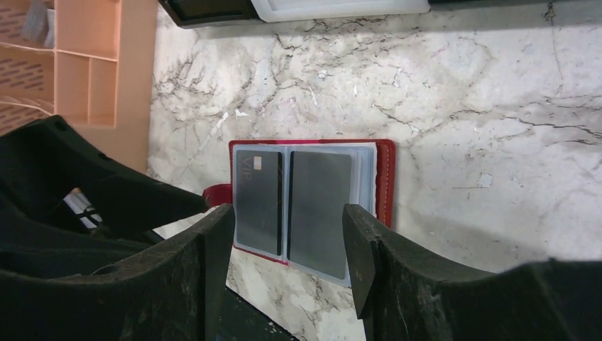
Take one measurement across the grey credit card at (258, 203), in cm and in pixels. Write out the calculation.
Actual size ≈ 8.4 cm
Endpoints: (258, 151), (258, 249)
Apparent size = 249 - 151 = 98 px
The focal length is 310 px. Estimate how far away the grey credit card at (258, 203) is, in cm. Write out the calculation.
Depth = focal length × actual size / apparent size = 310 × 8.4 / 98 = 26.6 cm
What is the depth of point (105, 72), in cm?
37.6
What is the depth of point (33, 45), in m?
0.450
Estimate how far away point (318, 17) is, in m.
0.204
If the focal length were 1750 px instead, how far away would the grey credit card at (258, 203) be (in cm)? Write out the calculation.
Depth = focal length × actual size / apparent size = 1750 × 8.4 / 98 = 150.0 cm
